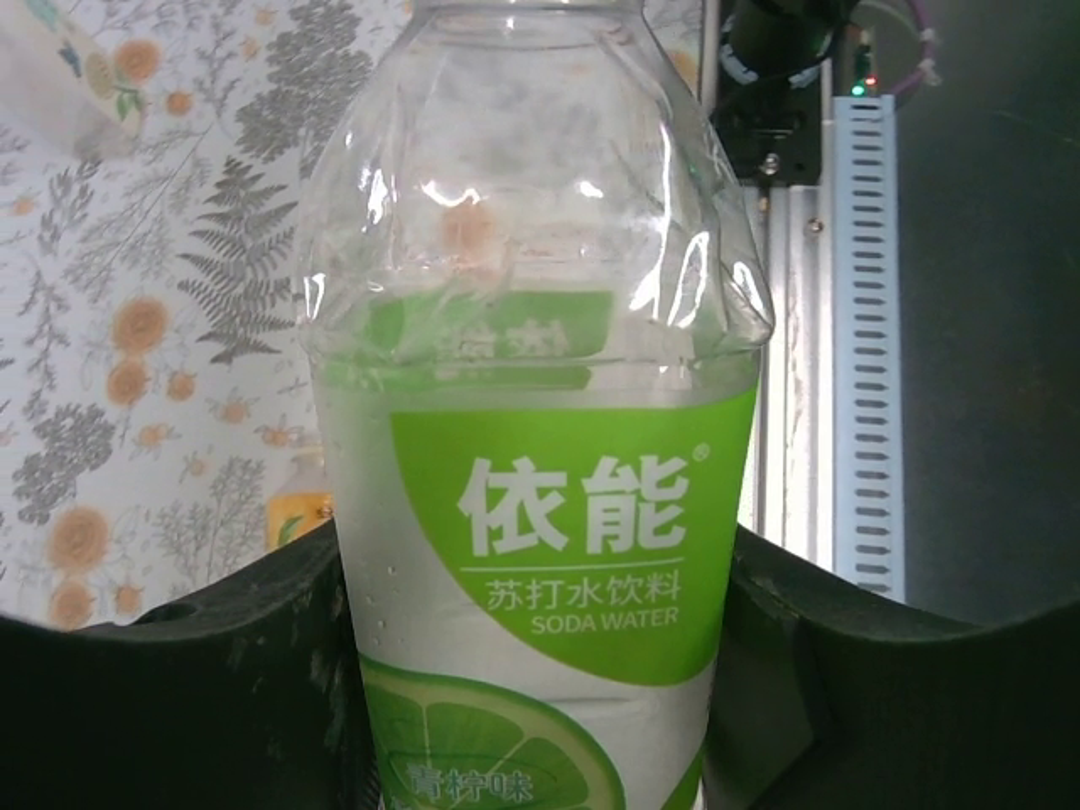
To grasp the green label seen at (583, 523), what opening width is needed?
I'd say 3.7 centimeters.
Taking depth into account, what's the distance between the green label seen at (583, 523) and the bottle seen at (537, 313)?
It comes to 2.4 centimeters.
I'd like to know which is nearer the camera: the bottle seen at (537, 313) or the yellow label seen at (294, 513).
The bottle.
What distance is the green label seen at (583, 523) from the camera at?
The green label seen at (583, 523) sits about 7.4 centimeters away.
